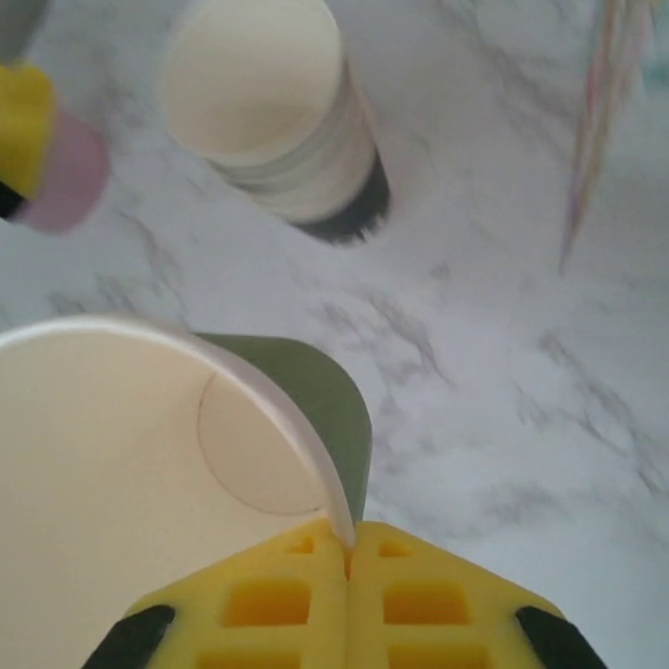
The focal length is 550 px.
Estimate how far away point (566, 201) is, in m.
0.359
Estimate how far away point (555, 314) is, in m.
0.353
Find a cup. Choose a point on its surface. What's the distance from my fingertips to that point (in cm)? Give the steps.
Where the fingertips would meet: pixel (347, 550), depth: about 9.3 cm
Cup: pixel (258, 94), depth: about 23.9 cm
Forward = object depth - fingertip depth = 23.9 - 9.3 = 14.6 cm
Right of the fingertips: about -3.8 cm
Down from the fingertips: about -14.3 cm
Total distance = sqrt(forward^2 + right^2 + down^2) = sqrt(14.6^2 + (-3.8)^2 + (-14.3)^2) = 20.8 cm
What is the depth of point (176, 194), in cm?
45.3
